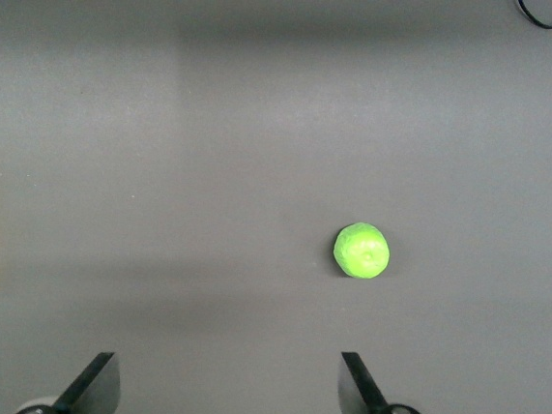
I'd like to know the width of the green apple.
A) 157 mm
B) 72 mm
B) 72 mm
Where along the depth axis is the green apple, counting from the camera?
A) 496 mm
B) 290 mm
A) 496 mm
